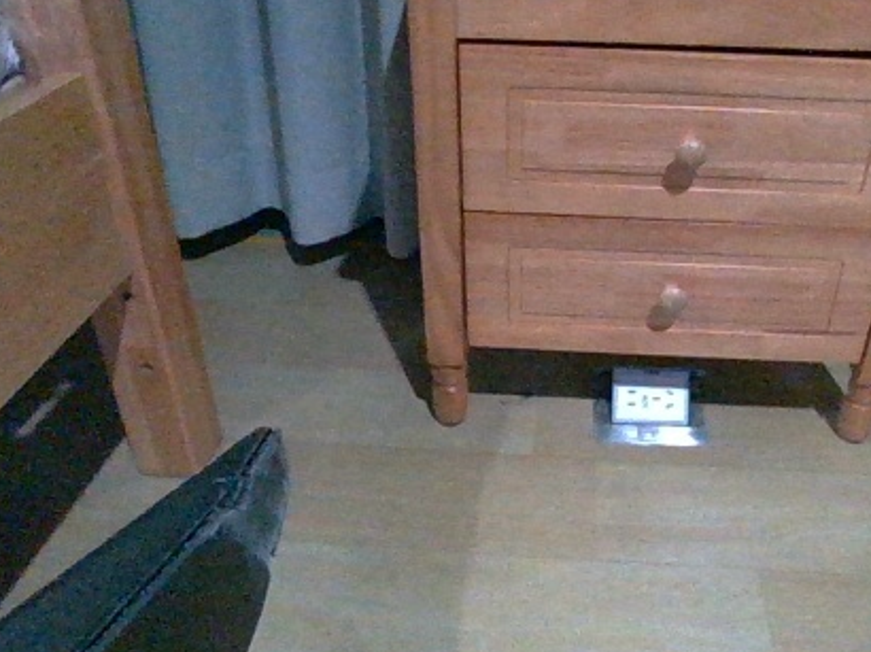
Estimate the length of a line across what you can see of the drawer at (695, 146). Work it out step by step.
Physical size ≈ 13.6 cm
Endpoints: (692, 220), (700, 53)
Size in the image = √((700 − 692)² + (220 − 53)²) = 167 px
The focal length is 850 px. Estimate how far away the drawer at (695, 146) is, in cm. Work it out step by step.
Depth = focal length × physical size ÷ size in the image = 850 × 13.6 ÷ 167 = 69.2 cm
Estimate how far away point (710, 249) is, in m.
0.71
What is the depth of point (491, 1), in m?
0.61
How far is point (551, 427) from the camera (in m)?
0.88
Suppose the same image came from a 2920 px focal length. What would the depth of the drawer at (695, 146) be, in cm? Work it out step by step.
Depth = focal length × physical size ÷ size in the image = 2920 × 13.6 ÷ 167 = 237.8 cm
